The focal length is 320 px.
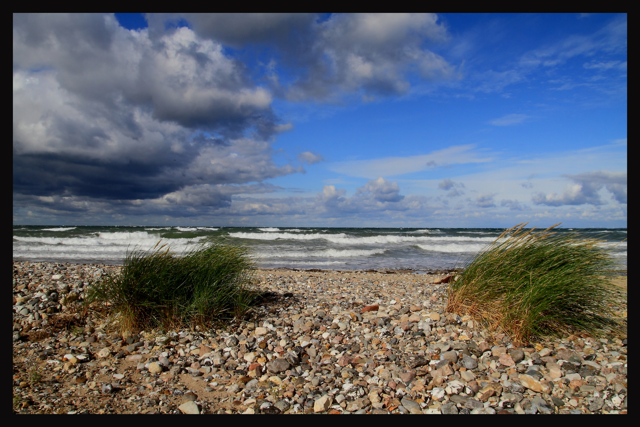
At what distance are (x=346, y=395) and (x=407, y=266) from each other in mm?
13944

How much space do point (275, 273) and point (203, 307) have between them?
7.83m

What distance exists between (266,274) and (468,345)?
28.3 ft

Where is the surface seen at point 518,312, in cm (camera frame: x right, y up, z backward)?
(270, -135, -431)

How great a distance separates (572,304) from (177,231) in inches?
1548

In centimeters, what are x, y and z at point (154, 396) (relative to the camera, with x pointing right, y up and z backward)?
(-175, -193, -334)

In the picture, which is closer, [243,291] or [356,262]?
[243,291]

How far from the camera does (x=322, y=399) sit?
10.5ft

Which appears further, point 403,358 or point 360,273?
point 360,273

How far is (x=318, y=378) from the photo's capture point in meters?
3.63

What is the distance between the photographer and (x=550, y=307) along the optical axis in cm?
448

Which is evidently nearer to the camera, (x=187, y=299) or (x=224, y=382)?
(x=224, y=382)

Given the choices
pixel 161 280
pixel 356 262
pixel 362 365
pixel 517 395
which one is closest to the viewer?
pixel 517 395

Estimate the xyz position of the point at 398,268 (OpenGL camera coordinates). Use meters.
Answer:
(3.89, -2.73, -15.69)

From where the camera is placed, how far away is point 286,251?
2192 centimetres

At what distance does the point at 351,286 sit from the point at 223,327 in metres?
4.86

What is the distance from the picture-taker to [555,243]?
506cm

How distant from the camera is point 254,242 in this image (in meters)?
27.8

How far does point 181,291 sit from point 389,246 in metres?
23.6

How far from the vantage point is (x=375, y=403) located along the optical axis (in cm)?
320

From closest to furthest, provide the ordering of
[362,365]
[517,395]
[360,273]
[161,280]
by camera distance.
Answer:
[517,395], [362,365], [161,280], [360,273]

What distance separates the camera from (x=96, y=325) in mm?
5047

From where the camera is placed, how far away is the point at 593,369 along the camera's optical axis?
361cm
